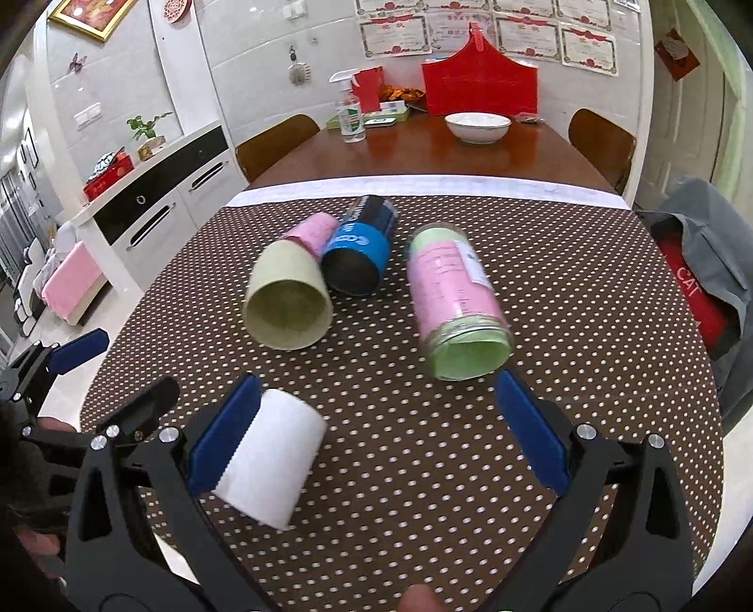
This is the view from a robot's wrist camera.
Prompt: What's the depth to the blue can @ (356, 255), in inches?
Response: Around 10.7 inches.

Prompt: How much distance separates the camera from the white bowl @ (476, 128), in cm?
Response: I'd say 56.6 centimeters.

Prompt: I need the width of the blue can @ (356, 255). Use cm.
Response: The blue can @ (356, 255): about 5.9 centimeters.

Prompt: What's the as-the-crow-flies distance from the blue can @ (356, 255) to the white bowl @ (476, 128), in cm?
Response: It comes to 51.3 centimeters.

